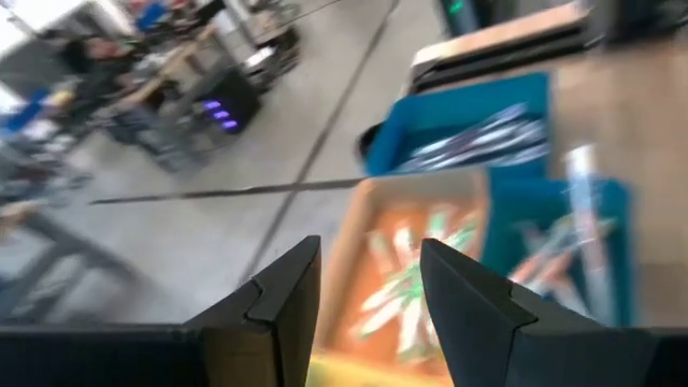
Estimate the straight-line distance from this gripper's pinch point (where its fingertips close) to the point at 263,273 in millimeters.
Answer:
43

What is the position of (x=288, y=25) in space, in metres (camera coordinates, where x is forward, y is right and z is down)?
(4.777, -0.791, -2.361)

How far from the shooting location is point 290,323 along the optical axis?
61 mm

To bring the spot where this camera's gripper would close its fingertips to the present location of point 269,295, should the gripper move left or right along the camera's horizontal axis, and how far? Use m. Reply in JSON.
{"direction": "left", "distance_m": 0.025}

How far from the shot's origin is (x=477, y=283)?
0.073m

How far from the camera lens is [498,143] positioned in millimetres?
515

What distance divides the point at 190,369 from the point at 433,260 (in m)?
0.070

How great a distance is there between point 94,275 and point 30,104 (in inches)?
86.64

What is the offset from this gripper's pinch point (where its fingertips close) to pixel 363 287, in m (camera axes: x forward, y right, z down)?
(0.362, 0.014, 0.104)

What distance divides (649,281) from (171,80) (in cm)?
375.6

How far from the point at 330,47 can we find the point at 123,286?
3.148 m

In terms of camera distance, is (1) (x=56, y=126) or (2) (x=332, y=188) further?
(1) (x=56, y=126)

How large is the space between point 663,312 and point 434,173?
26.3cm

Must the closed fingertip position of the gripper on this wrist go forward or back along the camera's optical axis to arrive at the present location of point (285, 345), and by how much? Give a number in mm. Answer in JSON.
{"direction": "back", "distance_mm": 52}

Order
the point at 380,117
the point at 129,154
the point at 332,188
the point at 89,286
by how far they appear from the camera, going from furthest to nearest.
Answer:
the point at 129,154 > the point at 89,286 > the point at 380,117 > the point at 332,188

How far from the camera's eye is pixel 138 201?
367.4cm

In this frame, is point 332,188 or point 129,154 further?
point 129,154

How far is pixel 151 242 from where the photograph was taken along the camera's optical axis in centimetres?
291.0

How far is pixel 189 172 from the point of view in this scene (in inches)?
139.61

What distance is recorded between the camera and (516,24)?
28.06 inches

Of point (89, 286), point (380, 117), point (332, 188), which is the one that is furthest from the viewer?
point (89, 286)

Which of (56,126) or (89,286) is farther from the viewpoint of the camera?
(56,126)

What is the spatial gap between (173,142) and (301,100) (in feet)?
4.141

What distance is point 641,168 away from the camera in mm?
398

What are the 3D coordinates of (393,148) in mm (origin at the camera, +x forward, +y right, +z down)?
(612, 84, -83)

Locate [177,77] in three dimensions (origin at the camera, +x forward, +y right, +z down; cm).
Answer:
(340.7, -165.7, -116.8)

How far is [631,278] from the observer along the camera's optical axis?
1.013 ft
